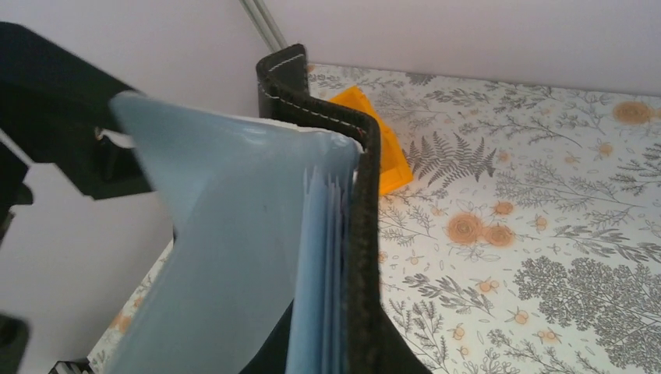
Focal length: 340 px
How far is point [77, 321] beyond point [638, 207] as seen from the camera?
20.1 cm

the depth at point [563, 193]?
41.3 cm

dist point [77, 321] to point [489, 162]?
72.6 cm

Estimate depth: point [45, 19].
43.6 cm

How far are point [50, 23] and point [638, 207] from each other?
76.4 cm

